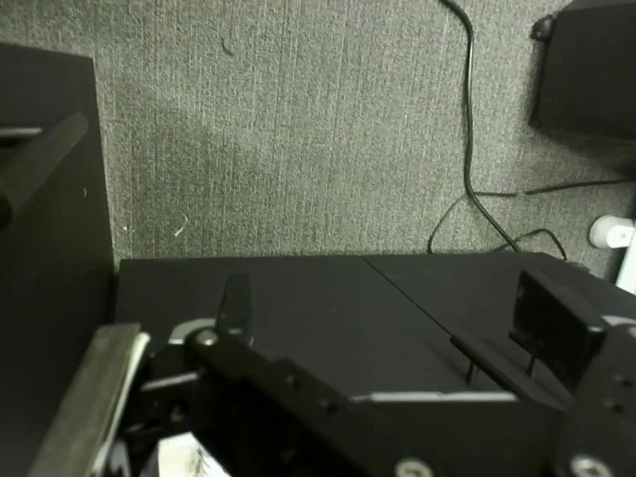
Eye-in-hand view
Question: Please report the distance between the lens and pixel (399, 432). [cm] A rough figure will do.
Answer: About 8 cm.

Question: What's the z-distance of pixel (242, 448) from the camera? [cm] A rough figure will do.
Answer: About 10 cm.

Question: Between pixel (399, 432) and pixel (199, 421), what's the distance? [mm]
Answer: About 57 mm.

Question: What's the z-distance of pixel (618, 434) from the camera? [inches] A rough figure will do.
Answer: About 3 in.

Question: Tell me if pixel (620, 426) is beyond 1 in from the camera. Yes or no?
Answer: Yes.

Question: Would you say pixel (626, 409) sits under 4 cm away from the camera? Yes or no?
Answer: No.

